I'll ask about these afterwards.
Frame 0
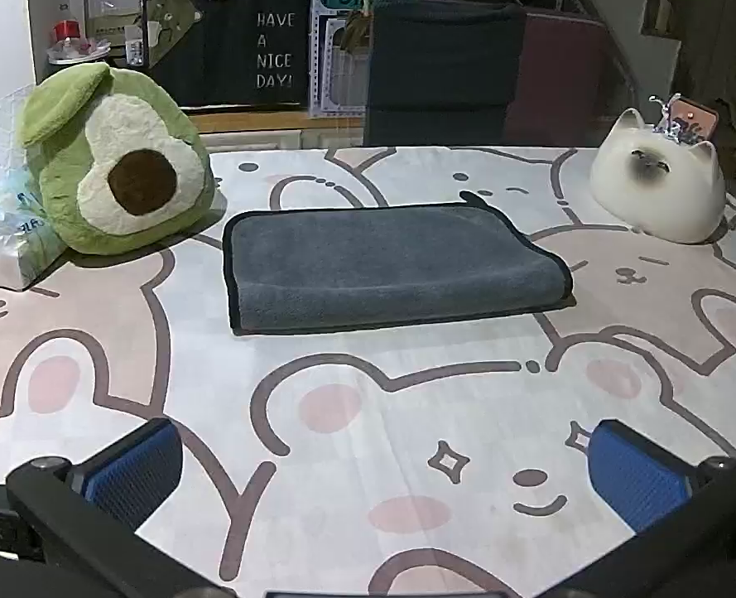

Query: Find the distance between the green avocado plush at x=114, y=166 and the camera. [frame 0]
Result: 20.0 inches.
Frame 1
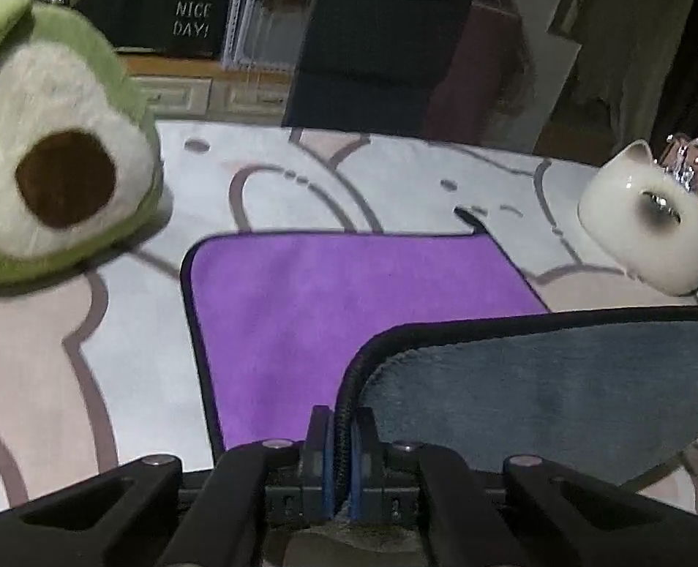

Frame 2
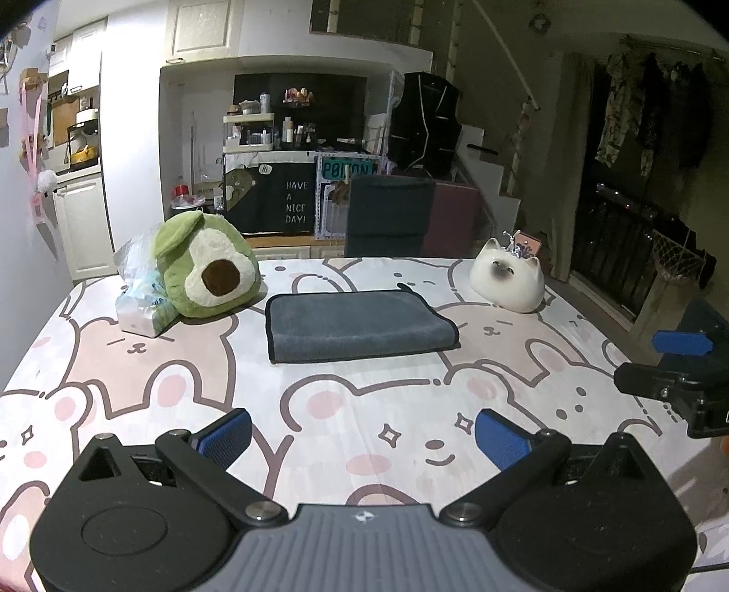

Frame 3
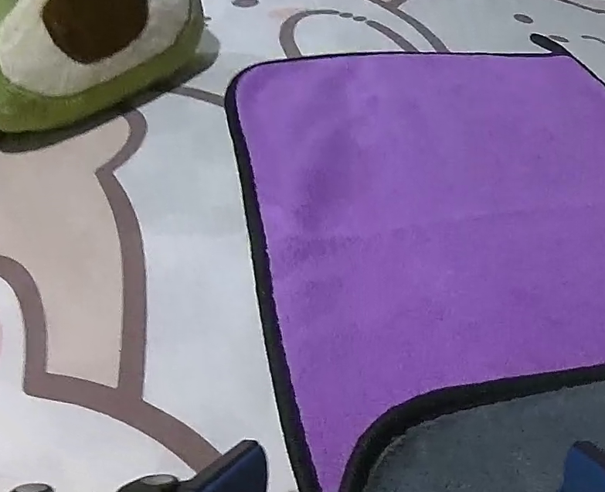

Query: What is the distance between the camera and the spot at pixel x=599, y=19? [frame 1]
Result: 94.9 inches.
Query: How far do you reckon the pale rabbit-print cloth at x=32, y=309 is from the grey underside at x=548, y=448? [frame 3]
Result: 8.6 inches.
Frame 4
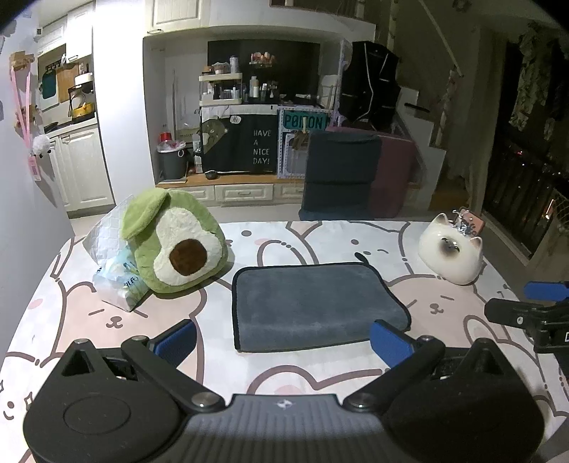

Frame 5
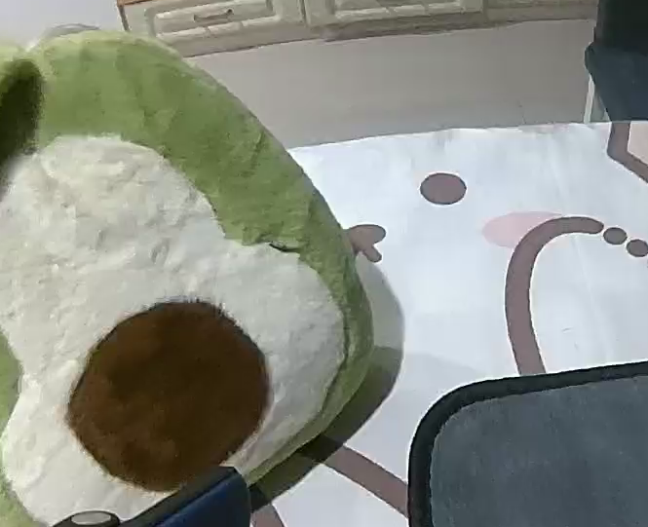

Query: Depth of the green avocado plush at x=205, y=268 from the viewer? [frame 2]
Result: 19.4 inches.
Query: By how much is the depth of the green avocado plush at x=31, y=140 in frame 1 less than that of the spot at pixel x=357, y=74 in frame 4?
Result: 47.9 inches.
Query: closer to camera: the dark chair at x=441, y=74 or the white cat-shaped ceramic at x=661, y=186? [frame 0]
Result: The white cat-shaped ceramic.
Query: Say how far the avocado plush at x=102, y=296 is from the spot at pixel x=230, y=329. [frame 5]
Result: 1.7 inches.
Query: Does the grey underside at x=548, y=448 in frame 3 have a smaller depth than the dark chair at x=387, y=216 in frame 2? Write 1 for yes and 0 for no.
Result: 1
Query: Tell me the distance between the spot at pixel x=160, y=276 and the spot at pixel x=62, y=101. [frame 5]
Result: 2.5 inches.
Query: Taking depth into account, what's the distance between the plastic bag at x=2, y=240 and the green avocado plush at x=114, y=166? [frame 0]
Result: 4.8 inches.
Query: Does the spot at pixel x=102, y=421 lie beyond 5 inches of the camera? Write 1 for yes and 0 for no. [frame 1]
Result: 1
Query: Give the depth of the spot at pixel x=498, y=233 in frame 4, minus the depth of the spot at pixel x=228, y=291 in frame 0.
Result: 64.0 inches.
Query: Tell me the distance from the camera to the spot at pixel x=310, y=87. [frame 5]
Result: 67.3 inches.
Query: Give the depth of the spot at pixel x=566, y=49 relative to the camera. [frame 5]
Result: 67.0 inches.
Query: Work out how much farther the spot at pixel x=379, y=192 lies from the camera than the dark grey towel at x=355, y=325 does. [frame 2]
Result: 28.5 inches.
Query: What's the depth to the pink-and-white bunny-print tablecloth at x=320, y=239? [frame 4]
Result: 23.9 inches.
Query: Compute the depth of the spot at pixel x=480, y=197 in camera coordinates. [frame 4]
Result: 88.4 inches.
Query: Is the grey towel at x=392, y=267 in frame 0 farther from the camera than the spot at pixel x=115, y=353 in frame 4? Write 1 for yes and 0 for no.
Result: 1
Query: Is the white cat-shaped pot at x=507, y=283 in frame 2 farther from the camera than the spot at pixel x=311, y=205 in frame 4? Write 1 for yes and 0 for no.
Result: 0
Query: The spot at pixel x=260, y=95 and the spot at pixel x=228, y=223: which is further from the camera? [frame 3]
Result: The spot at pixel x=260, y=95.
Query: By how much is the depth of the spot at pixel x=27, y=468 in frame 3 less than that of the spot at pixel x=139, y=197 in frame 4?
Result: 8.4 inches.
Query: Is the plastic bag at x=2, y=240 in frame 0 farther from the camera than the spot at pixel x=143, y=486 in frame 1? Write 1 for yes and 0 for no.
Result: 1
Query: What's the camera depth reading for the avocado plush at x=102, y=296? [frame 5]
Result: 8.5 inches.
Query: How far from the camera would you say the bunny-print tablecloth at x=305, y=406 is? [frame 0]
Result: 16.4 inches.
